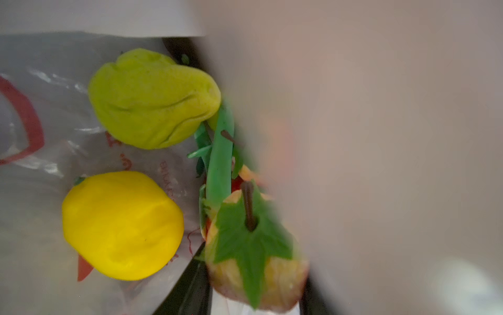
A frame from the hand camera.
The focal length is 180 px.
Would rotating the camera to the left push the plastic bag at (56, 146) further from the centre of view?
No
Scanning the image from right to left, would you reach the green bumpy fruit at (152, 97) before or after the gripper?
After
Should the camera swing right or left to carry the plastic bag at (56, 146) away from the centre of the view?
Right
